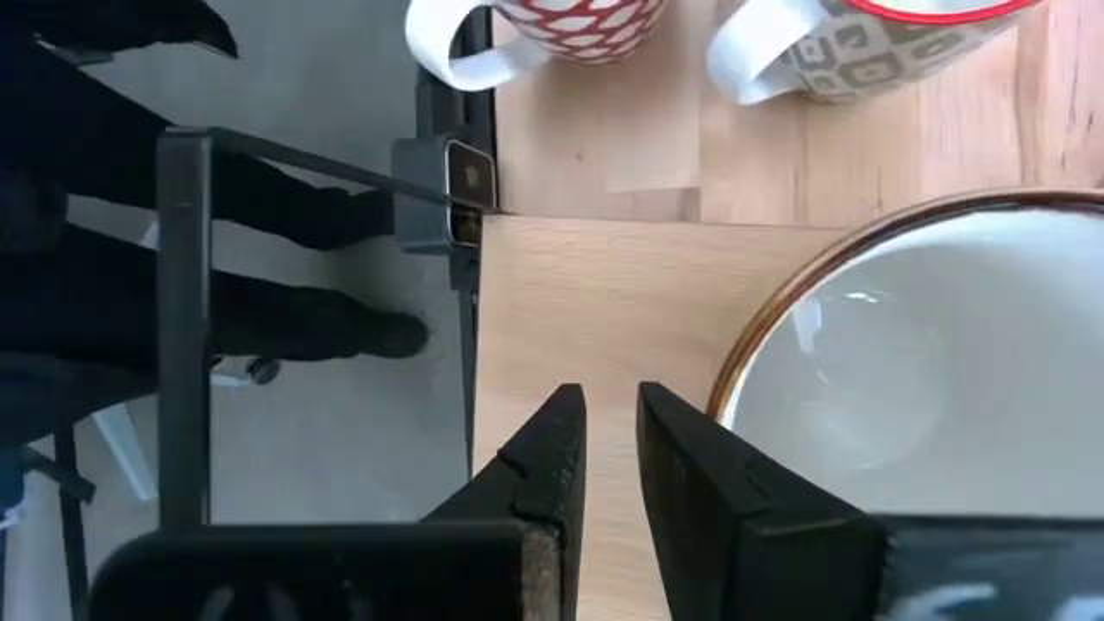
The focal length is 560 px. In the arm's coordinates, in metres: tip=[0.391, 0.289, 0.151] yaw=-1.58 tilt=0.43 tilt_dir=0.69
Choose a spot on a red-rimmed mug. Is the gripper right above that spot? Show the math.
Red-rimmed mug: pixel (837, 50)
Spot straight below the gripper: (670, 351)
Offset right in the picture ≈ 0.050 m
Offset up in the picture ≈ 0.093 m
Picture right, in the arm's axes = (cos(yaw), sin(yaw)) = (cos(-1.58), sin(-1.58)) = (-0.009, -1.000)
Picture up, in the arm's axes = (-sin(yaw), cos(yaw)) = (1.000, -0.009)
Move = offset right × picture right + offset up × picture up = 0.050 × (-0.009, -1.000) + 0.093 × (1.000, -0.009) = (0.093, -0.051) m
New position = tip + move = (0.391, 0.289) + (0.093, -0.051) = (0.484, 0.238) m
Length of the move = √(0.093² + (-0.051)²) = 0.106 m
Lined up (within 0.02 m)? 0.106 ≥ 0.02, so no
